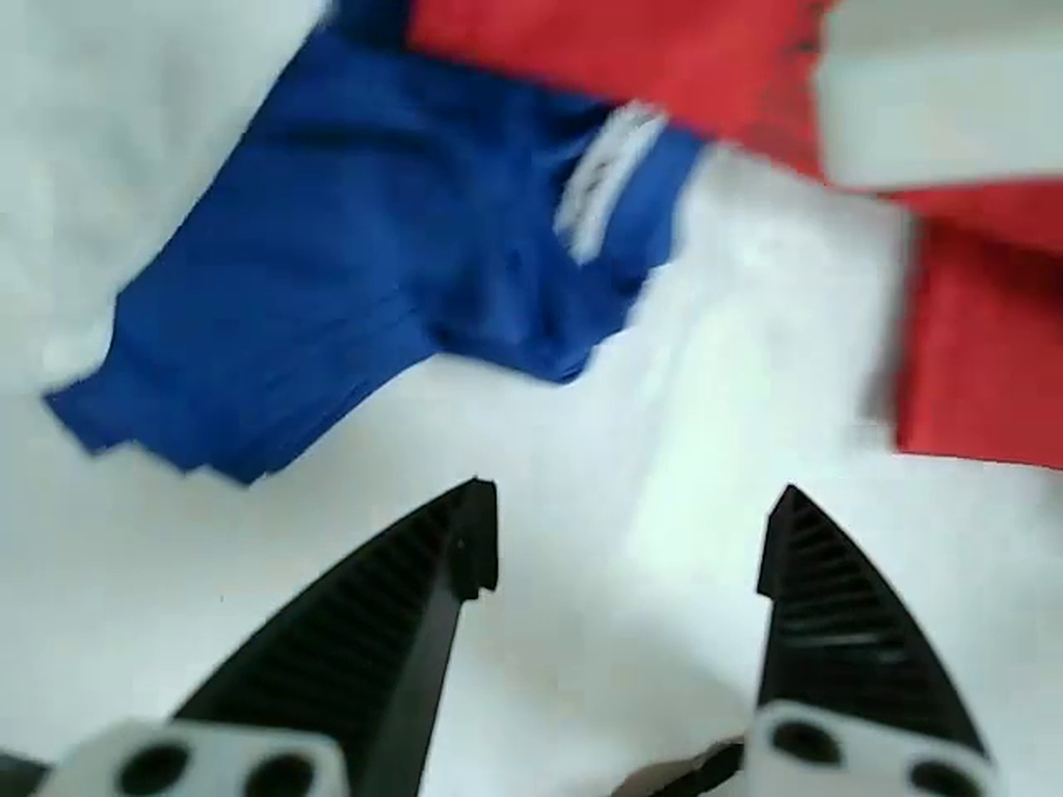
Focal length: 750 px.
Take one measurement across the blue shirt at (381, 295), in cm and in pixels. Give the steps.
Actual span ≈ 13.7 cm
Opposite edges: (243, 484), (537, 83)
Apparent span = sqrt((537 - 243)^2 + (484 - 83)^2) = 497 px
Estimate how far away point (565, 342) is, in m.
0.183
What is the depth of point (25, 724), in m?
0.270
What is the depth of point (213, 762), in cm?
7.0
